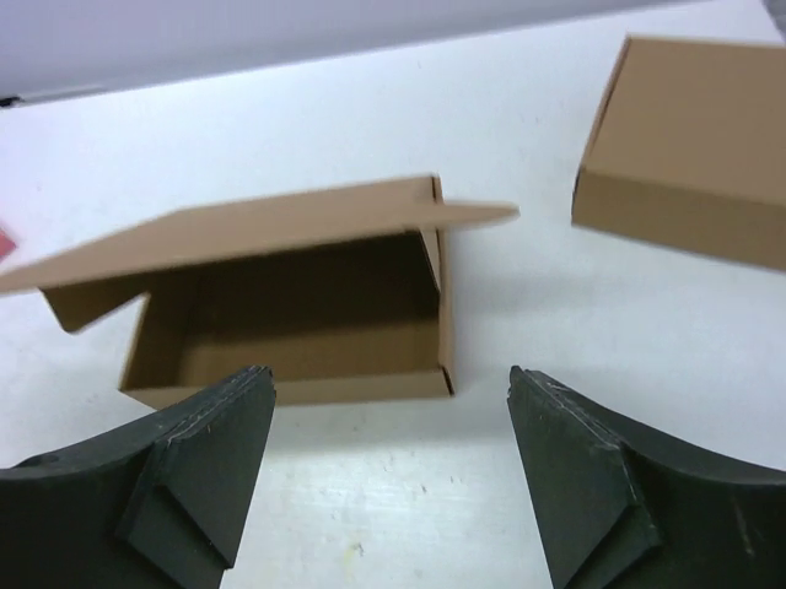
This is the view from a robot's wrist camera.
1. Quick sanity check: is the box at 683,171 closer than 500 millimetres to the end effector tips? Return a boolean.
True
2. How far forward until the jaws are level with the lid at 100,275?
Roughly 86 millimetres
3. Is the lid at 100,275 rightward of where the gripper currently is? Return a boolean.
False
